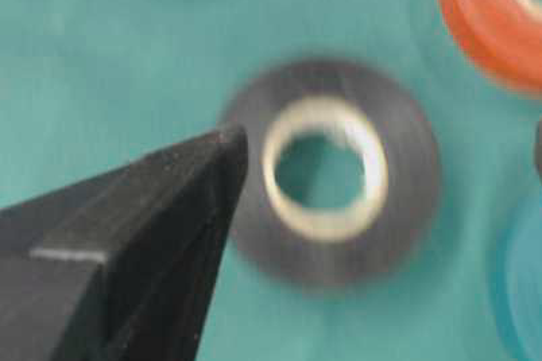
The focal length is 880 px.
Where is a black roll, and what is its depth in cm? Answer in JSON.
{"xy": [329, 170], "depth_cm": 28.0}
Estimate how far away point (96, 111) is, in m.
0.276
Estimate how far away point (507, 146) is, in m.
0.289
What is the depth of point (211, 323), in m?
0.263
